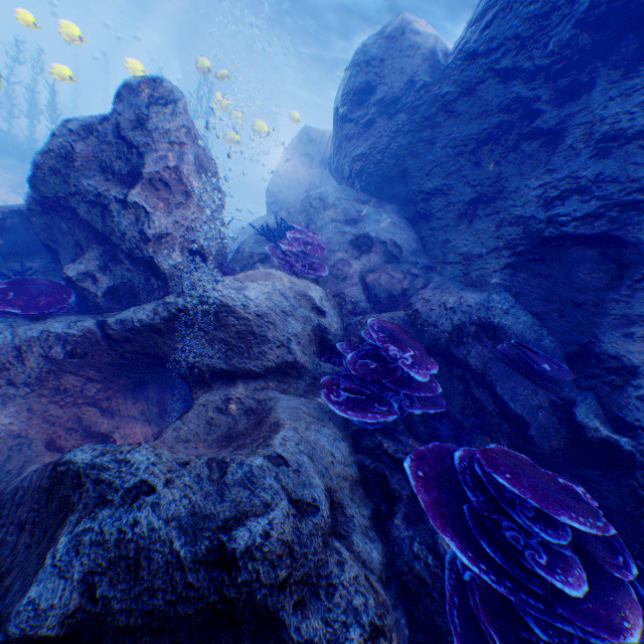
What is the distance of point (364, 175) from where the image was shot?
7336mm

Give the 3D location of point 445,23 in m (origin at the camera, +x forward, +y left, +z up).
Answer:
(14.44, -5.53, 13.38)

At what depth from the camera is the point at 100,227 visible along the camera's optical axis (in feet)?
15.2

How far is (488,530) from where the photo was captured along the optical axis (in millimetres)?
2660

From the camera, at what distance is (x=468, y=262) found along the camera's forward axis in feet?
17.1

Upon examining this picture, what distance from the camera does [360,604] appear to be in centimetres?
207

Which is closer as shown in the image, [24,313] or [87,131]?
[24,313]

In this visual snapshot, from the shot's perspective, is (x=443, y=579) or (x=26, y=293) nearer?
(x=443, y=579)

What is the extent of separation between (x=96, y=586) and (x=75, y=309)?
4584mm

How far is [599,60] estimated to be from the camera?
13.8 feet

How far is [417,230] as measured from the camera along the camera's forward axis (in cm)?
668

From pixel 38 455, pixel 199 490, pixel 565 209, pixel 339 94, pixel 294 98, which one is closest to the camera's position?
pixel 199 490

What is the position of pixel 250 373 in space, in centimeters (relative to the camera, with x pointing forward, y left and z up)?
(387, 86, -62)

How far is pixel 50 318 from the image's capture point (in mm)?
4277

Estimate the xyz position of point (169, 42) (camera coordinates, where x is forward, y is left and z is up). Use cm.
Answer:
(4009, 1898, 3477)

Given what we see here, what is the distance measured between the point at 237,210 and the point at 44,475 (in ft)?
92.3

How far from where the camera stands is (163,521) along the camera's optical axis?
1.87 m

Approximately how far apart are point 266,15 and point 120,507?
2876cm

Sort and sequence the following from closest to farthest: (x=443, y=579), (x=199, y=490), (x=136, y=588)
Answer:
(x=136, y=588)
(x=199, y=490)
(x=443, y=579)

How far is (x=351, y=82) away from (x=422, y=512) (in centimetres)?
853

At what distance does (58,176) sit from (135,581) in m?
5.12

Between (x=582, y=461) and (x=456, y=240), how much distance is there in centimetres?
368

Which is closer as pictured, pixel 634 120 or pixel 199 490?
pixel 199 490
